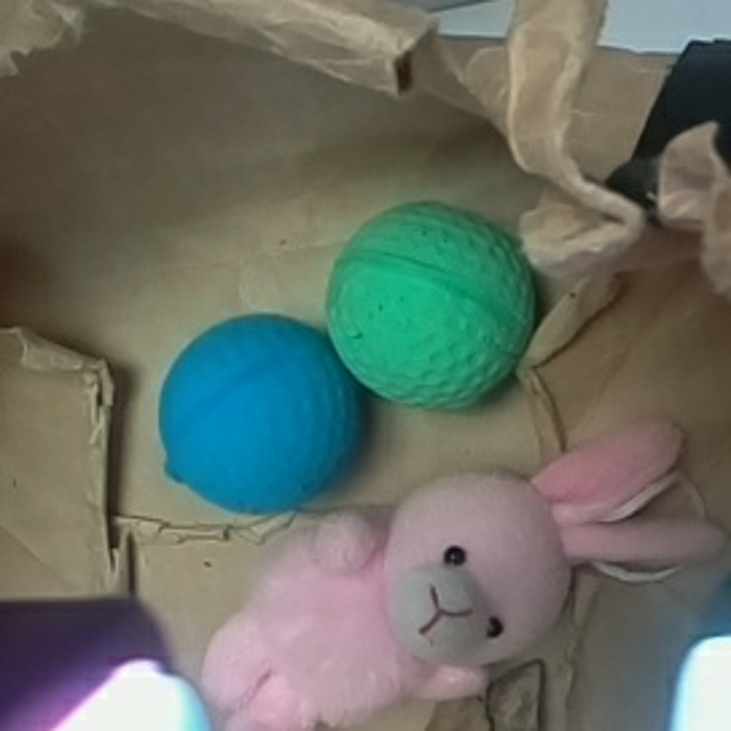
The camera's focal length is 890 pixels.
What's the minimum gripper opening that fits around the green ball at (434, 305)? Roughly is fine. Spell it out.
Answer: four centimetres
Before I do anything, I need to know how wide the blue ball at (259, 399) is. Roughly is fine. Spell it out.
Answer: four centimetres
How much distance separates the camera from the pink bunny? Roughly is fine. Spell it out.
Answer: seventeen centimetres
